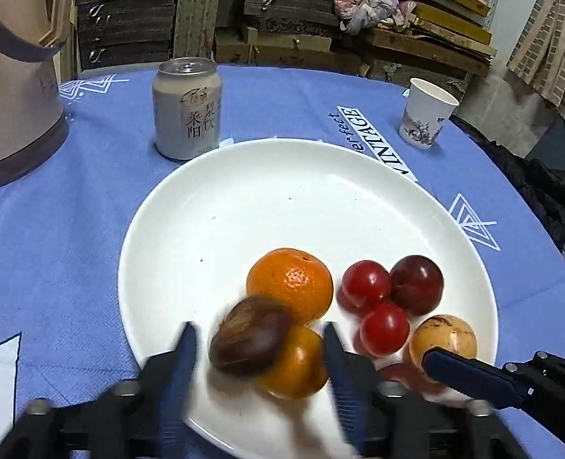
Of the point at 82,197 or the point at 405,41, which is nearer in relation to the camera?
the point at 82,197

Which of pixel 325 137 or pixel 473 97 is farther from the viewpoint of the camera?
pixel 473 97

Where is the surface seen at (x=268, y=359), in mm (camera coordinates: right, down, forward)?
(-5, 52, 116)

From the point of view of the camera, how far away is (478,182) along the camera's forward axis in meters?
0.369

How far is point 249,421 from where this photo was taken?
0.131 m

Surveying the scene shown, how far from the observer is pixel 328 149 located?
0.274 m

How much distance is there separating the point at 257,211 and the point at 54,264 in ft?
0.534

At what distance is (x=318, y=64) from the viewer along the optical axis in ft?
3.869

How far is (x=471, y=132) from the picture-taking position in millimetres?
1334

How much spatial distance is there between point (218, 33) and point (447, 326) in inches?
58.72

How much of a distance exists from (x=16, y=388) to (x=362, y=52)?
145.8 cm

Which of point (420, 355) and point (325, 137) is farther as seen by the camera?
point (325, 137)

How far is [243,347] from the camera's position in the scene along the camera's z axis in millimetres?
115

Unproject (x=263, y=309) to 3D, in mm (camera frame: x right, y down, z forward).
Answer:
(-8, 34, 130)

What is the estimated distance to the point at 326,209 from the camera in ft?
0.849

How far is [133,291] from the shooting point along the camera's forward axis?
150mm

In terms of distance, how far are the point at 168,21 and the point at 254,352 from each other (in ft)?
4.138
